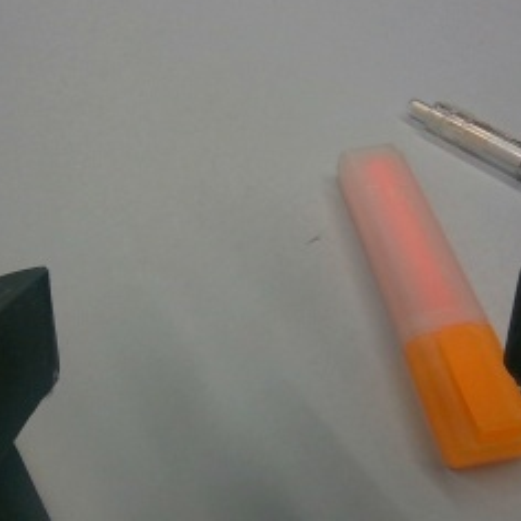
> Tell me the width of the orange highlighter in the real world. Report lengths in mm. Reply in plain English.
For the orange highlighter, the width is 27 millimetres.
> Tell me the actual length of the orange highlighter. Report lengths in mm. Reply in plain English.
The real-world length of the orange highlighter comes to approximately 116 millimetres.
